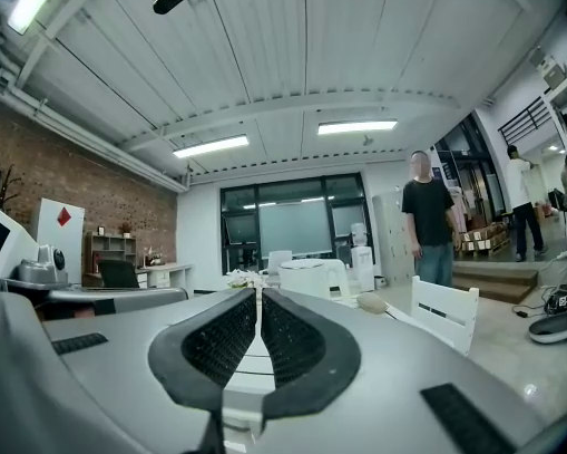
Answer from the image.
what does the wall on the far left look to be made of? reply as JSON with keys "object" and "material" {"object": "left wall", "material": "brick"}
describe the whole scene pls A wide-angle view of a bright indoor room with a white beamed ceiling, strip lights and dark-framed windows at the back. White chairs and a table sit beyond the gripper, with a desk and shelves on the left. On the right, someone in a dark t-shirt and jeans stands near a step, and another person in a white top is farther back.
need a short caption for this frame Gripper view of a bright office
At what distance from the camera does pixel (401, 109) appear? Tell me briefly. Looks like 6.7 feet.
